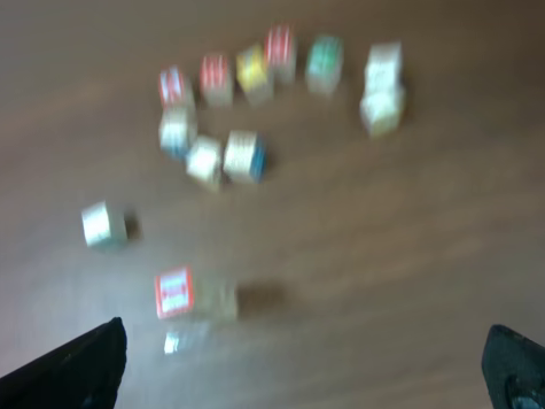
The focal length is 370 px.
(1) Find the true width of the red-topped pale wooden cube tower at [280, 45]. Reply in plain English.
Solution: 3.5 centimeters, roughly.
(2) distance from camera to the red-topped pale wooden cube tower at [280, 45]? Reply in plain English.
Solution: 42.3 centimeters, roughly.
